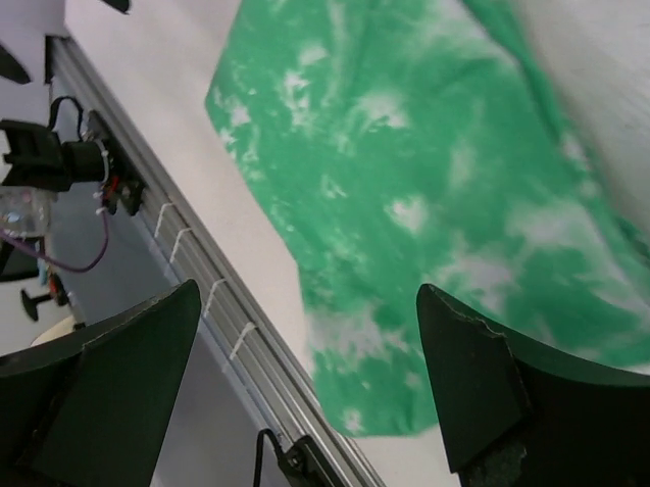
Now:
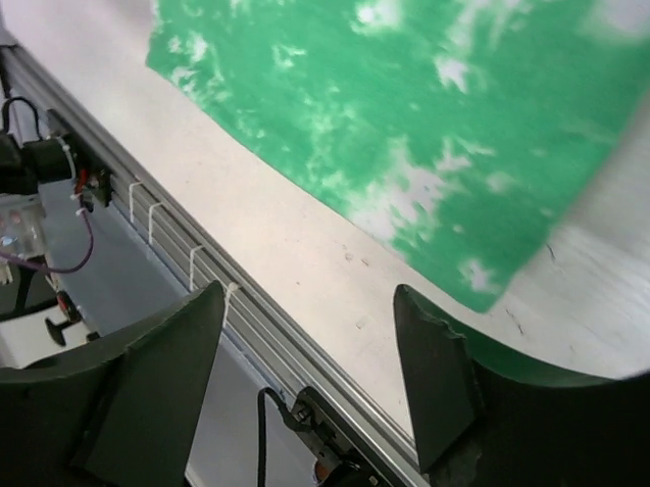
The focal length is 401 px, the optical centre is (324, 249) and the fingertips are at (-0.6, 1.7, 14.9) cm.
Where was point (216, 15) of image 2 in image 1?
[272, 113]
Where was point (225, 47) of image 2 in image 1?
[271, 140]
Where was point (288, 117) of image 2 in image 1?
[316, 229]
